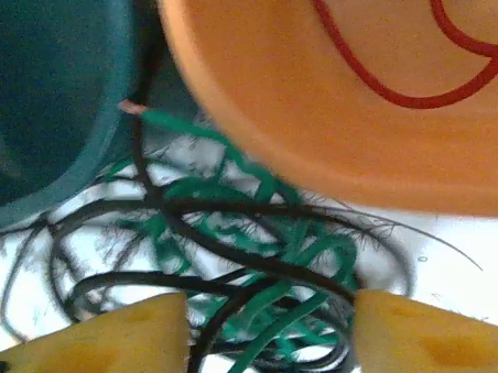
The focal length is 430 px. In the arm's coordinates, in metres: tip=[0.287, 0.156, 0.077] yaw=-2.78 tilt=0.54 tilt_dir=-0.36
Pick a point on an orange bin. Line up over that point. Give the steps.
Orange bin: at (274, 96)
Going straight down, the gripper lands at: (338, 241)
Offset right in the image ≈ -0.005 m
Offset up in the image ≈ 0.048 m
Image right, in the arm's axes = (cos(yaw), sin(yaw)) = (cos(-2.78), sin(-2.78)) = (-0.935, -0.354)
Image up, in the arm's axes = (-sin(yaw), cos(yaw)) = (0.354, -0.935)
Move = offset right × image right + offset up × image up = -0.005 × (-0.935, -0.354) + 0.048 × (0.354, -0.935) = (0.022, -0.043) m
New position = tip + move = (0.287, 0.156) + (0.022, -0.043) = (0.309, 0.113) m
Distance to move = √(0.022² + (-0.043)²) = 0.048 m
Lined up to begin with (within 0.02 m)? 0.048 ≥ 0.02, so no
